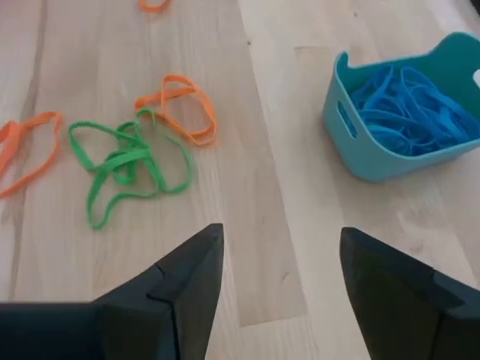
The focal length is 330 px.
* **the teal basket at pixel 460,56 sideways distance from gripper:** Right by 18 centimetres.
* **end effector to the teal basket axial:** 22 centimetres.
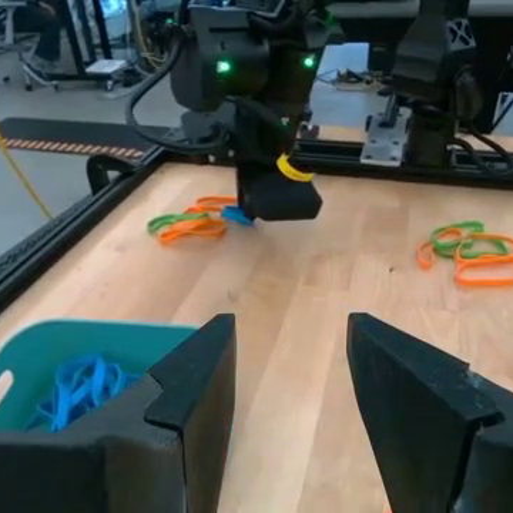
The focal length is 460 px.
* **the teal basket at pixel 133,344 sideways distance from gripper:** Left by 9 centimetres.
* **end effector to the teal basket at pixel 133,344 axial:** 18 centimetres.
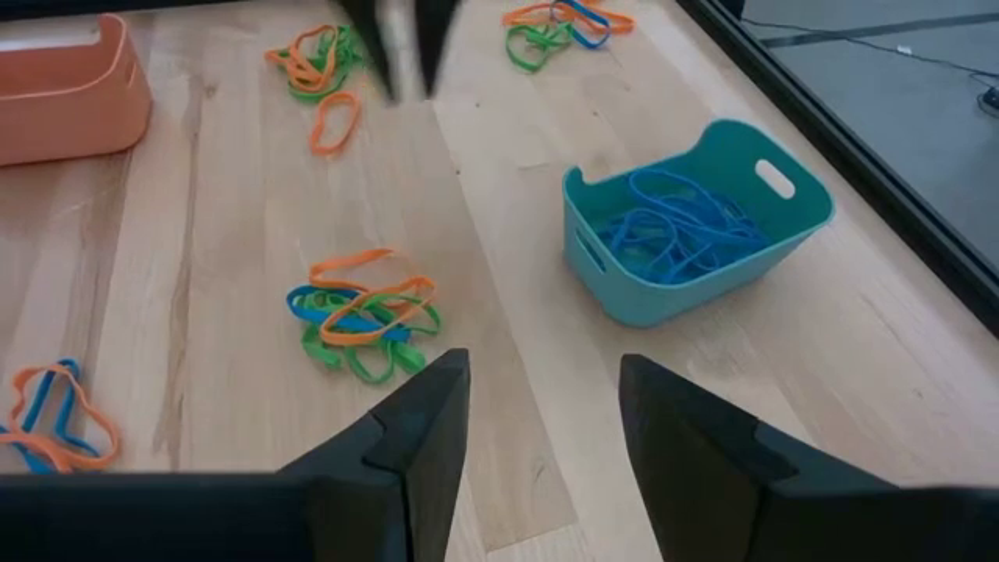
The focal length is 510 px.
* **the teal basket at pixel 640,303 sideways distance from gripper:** Right by 7 centimetres.
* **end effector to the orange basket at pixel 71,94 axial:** 26 centimetres.
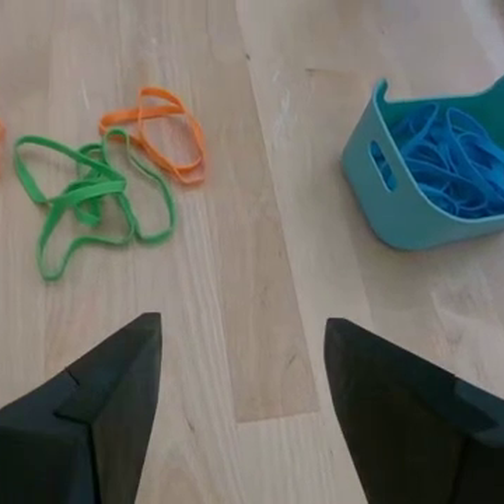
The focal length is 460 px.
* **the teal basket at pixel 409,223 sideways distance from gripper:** Right by 11 centimetres.
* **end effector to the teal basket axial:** 16 centimetres.
